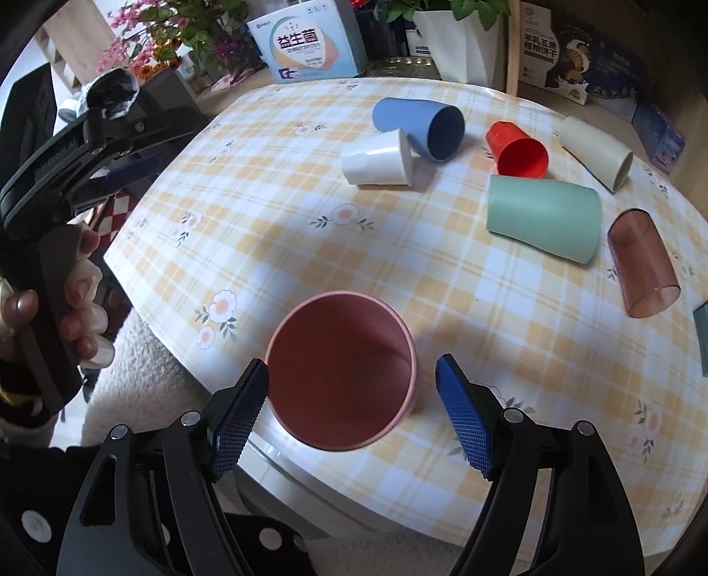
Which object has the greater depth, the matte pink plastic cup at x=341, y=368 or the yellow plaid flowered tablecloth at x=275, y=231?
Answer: the yellow plaid flowered tablecloth
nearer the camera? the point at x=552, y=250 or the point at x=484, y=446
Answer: the point at x=484, y=446
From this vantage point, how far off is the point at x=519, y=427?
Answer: around 65 mm
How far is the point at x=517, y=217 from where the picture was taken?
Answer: around 188 mm
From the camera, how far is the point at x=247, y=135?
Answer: around 423 mm
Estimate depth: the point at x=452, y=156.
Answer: around 278 mm
